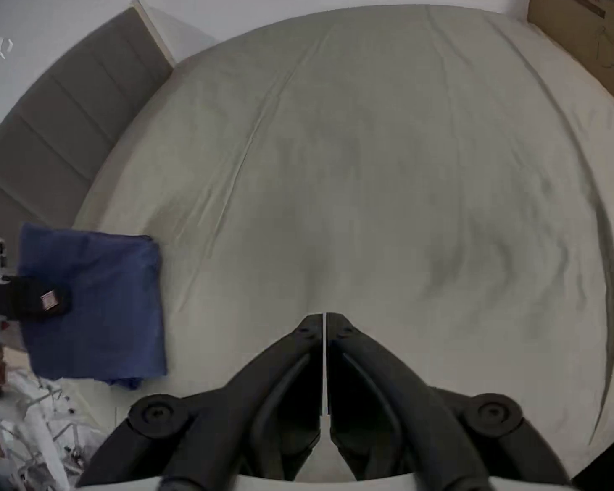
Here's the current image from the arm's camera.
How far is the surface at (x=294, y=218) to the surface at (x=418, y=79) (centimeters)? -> 30.2
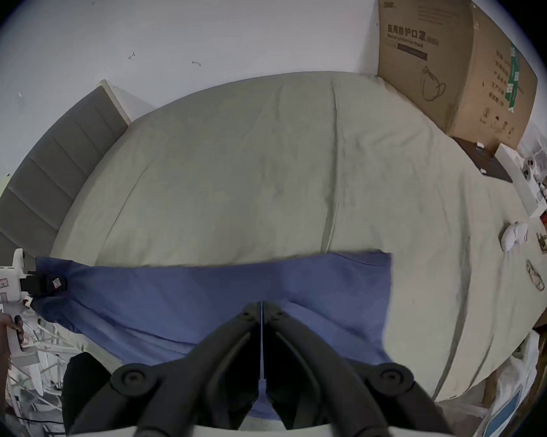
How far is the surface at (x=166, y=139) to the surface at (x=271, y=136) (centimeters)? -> 37.2
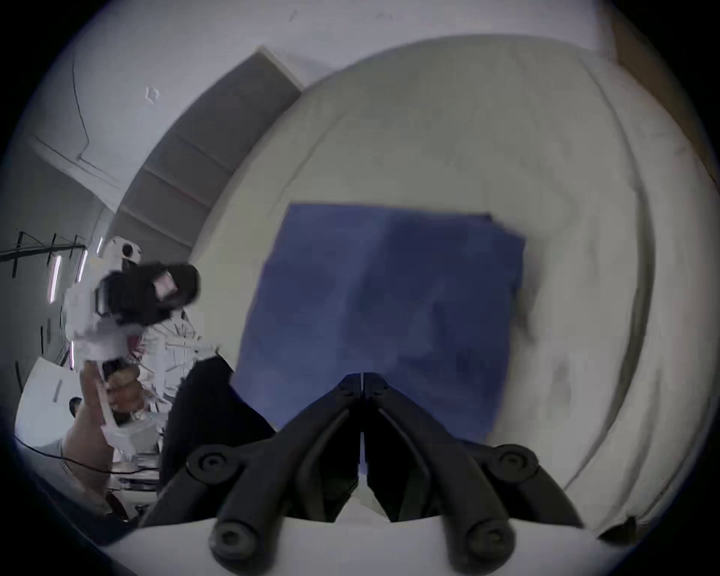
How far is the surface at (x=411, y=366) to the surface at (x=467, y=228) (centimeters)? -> 11.1
